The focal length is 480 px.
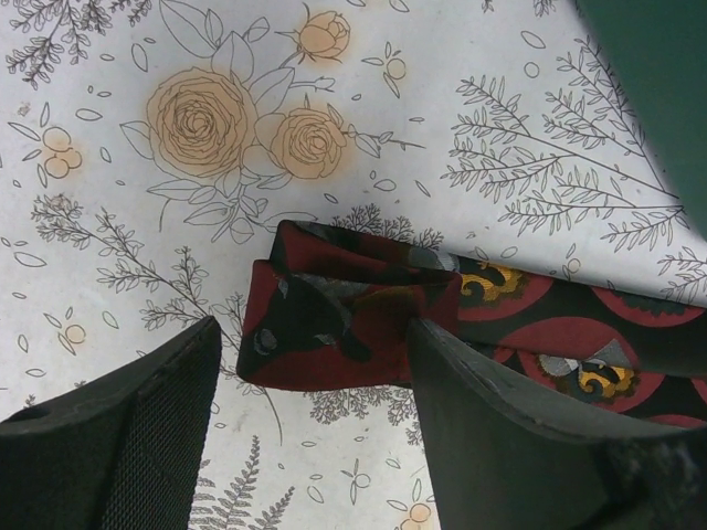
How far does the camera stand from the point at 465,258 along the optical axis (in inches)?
7.62

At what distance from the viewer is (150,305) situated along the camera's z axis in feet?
0.579

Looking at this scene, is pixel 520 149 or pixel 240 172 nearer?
pixel 240 172

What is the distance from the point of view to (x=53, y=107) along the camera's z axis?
161mm

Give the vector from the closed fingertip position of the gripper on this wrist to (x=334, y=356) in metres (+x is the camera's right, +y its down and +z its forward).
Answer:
(0.006, 0.011, 0.013)

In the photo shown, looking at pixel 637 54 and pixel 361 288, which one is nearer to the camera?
pixel 361 288

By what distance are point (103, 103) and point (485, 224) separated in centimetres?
15.3

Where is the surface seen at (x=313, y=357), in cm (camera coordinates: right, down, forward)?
(-1.4, 3.1, 16.1)

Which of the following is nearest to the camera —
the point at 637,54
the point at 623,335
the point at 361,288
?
the point at 361,288

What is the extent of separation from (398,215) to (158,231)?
0.092 metres

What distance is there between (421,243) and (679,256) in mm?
118

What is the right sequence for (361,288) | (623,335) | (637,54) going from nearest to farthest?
(361,288), (637,54), (623,335)

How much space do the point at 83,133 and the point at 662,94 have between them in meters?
0.212

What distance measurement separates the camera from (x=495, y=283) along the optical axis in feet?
0.626

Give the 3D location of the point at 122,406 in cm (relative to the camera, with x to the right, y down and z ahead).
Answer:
(-3.8, 2.3, 7.5)

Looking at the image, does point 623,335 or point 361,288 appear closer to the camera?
point 361,288

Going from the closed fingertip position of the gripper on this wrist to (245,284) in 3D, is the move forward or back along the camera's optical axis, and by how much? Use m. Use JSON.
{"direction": "forward", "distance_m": 0.034}

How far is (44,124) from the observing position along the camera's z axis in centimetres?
16.1

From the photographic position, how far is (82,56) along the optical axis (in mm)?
161

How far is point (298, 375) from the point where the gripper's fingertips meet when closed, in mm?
23

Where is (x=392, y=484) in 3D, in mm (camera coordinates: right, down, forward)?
(17, 95, 206)

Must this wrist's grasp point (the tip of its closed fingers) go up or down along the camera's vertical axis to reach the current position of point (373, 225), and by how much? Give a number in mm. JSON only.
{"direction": "up", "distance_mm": 35}

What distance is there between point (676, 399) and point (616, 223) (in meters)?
0.082

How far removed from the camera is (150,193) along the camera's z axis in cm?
17.1

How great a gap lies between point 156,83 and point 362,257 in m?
0.097

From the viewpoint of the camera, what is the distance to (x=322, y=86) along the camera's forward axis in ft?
0.587

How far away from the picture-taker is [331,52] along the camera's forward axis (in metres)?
0.178
